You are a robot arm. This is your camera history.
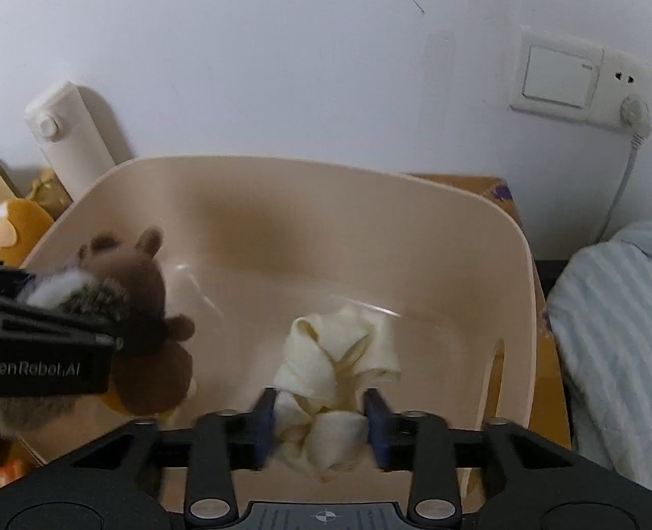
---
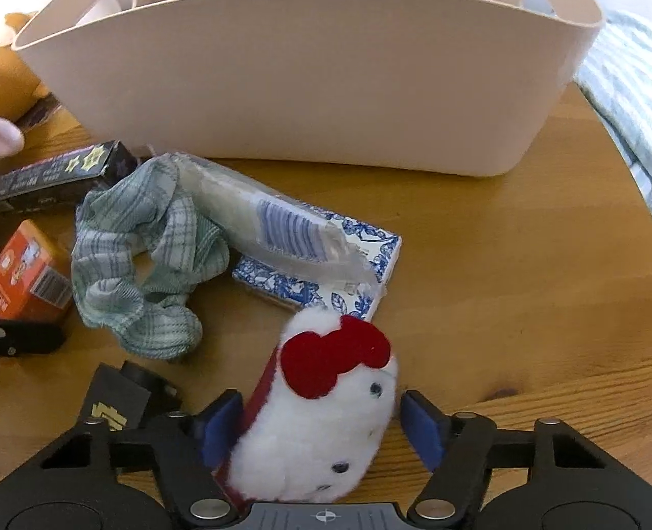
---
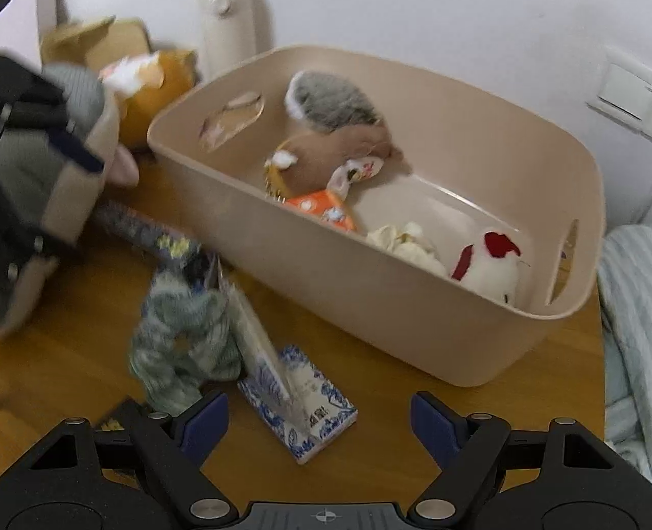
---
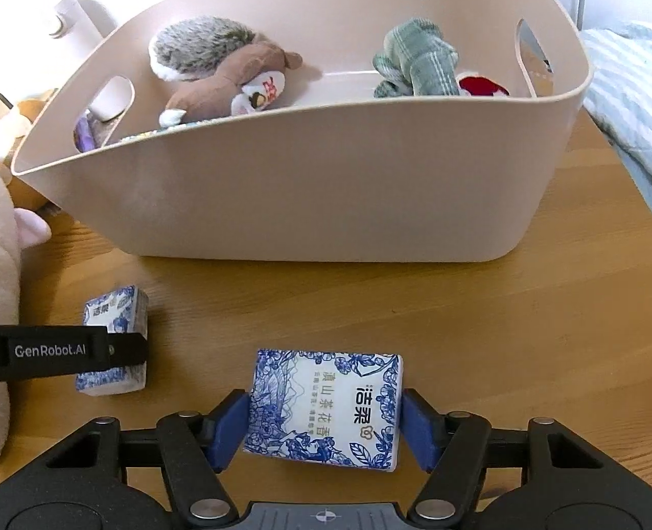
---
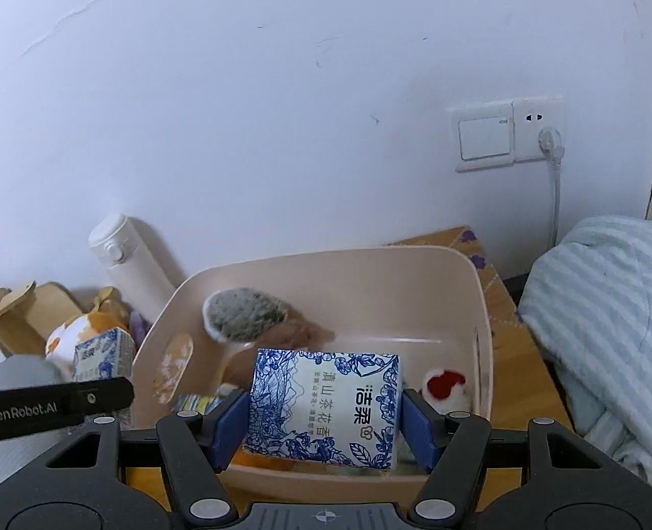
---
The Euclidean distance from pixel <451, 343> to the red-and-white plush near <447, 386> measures 0.06m.
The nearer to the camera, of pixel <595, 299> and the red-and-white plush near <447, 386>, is the red-and-white plush near <447, 386>.
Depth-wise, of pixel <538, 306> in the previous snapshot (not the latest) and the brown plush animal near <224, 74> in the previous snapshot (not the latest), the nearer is pixel <538, 306> in the previous snapshot (not the latest).
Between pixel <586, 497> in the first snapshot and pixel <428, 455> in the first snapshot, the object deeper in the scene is pixel <428, 455> in the first snapshot.
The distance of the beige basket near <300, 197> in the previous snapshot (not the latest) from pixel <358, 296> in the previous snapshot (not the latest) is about 0.07m.
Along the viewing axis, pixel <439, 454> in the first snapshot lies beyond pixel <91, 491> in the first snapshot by 0.02m.
